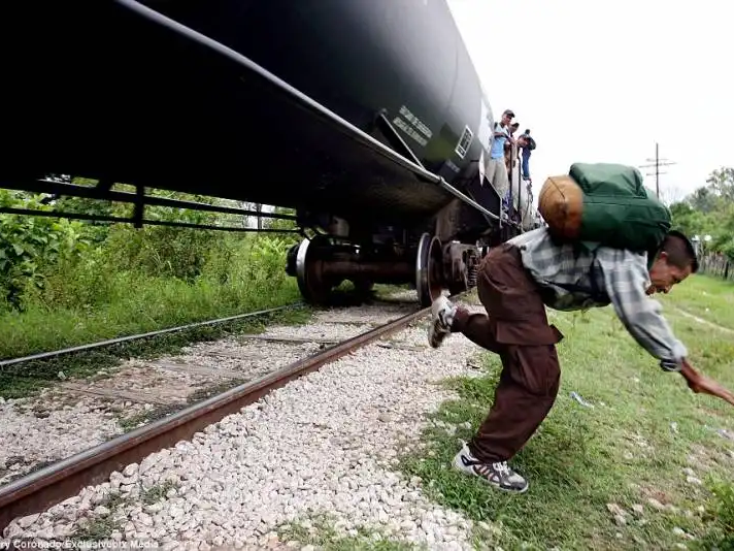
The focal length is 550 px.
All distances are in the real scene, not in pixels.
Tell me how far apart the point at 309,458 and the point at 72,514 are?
2.85 ft

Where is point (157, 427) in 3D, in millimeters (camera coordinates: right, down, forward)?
(-877, 637, 2321)

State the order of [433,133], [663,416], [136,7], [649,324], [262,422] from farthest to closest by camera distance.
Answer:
[433,133]
[663,416]
[262,422]
[649,324]
[136,7]

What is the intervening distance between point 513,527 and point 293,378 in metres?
1.81

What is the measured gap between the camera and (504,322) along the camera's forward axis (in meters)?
2.19

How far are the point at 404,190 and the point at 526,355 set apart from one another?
3.21 m

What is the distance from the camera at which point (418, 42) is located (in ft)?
11.4

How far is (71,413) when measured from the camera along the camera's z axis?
2.77 meters

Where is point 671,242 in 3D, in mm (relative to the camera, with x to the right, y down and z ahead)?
(1189, -127, 2097)

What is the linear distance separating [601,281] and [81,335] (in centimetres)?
391

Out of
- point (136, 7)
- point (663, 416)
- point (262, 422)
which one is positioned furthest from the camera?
point (663, 416)

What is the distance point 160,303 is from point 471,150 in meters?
3.60

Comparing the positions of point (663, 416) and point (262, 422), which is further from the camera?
point (663, 416)

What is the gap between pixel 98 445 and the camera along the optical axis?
217 centimetres

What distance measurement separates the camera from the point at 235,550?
65.3 inches

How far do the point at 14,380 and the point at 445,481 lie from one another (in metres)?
2.60

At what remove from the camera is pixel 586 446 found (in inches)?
101

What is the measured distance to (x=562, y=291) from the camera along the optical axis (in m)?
2.15

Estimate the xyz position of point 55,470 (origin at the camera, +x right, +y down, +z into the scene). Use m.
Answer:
(-1.07, 0.67, 1.91)

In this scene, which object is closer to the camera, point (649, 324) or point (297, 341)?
point (649, 324)

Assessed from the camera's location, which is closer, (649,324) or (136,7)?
(136,7)

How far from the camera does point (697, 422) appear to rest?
350cm

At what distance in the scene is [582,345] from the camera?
5.44 m
